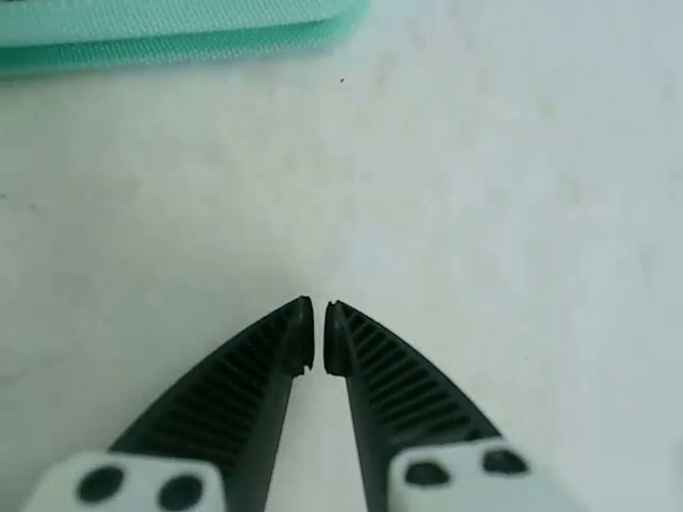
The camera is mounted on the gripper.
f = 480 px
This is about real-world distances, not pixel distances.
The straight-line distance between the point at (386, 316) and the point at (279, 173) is 63 millimetres.
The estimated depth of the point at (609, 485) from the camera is 187 millimetres.
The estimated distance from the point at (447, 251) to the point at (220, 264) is 81 millimetres.
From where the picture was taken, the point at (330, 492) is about 161 millimetres away.
